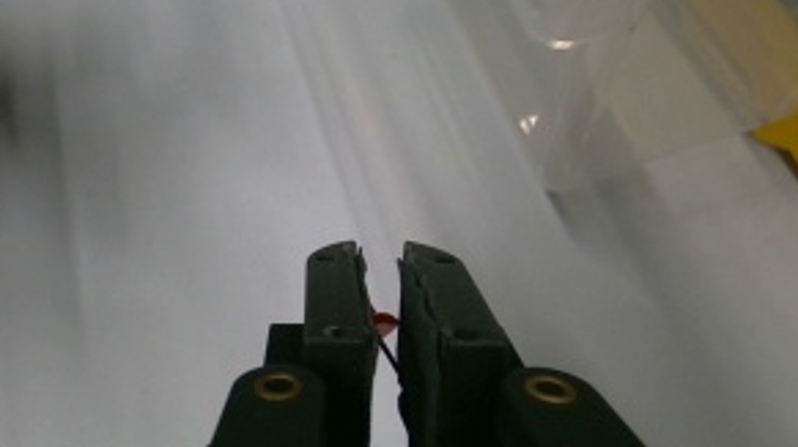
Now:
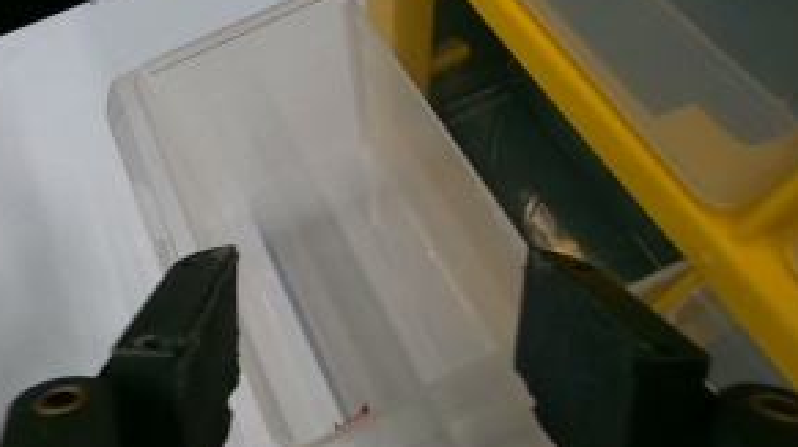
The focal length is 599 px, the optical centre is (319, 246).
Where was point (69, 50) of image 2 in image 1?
out of view
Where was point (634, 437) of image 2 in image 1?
on the gripper
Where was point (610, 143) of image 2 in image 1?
out of view
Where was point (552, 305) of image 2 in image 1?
on the gripper
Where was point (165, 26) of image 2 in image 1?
out of view
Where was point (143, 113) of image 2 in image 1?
out of view
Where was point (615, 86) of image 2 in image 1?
out of view
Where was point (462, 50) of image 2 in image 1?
out of view
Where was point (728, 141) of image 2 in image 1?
out of view
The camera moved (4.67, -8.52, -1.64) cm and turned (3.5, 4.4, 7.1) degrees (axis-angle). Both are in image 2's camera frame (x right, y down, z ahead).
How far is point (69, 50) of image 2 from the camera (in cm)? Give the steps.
Same point in image 1: out of view, so can't triangulate
Depth ≈ 32.7 cm
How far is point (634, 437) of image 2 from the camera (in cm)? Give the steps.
Same point in image 1: it moves with the camera, so can't triangulate
Depth ≈ 7.0 cm
